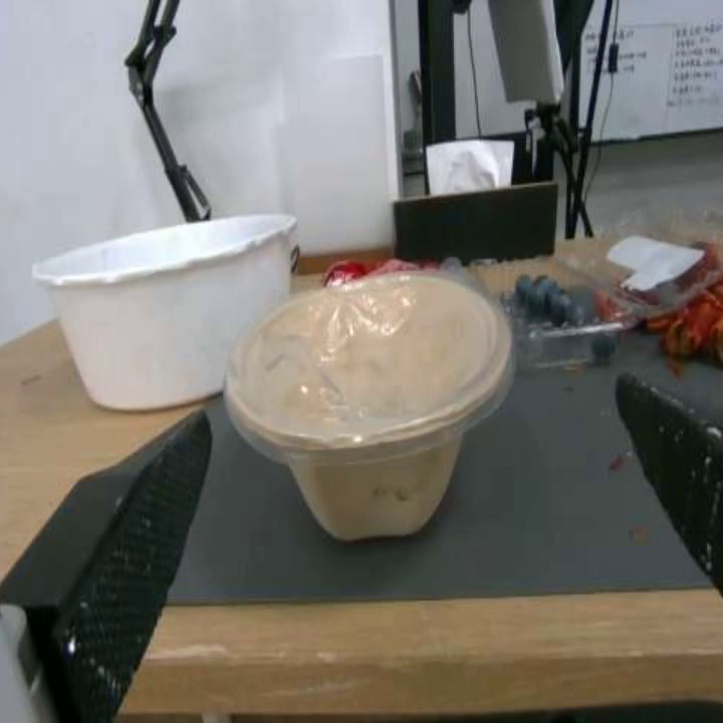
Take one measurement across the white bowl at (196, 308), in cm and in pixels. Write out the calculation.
True size ≈ 17.8 cm
Endpoints: (67, 341), (288, 286)
Size in pixels = √((288 - 67)² + (341 - 286)²) = 228 px
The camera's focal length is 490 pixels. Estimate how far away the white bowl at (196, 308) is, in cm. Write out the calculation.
Depth = focal length × true size / size in pixels = 490 × 17.8 / 228 = 38.3 cm
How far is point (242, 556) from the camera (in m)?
0.23
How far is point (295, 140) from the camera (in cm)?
72.7
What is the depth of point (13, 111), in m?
0.77
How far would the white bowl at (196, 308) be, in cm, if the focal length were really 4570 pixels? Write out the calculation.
Depth = focal length × true size / size in pixels = 4570 × 17.8 / 228 = 356.8 cm
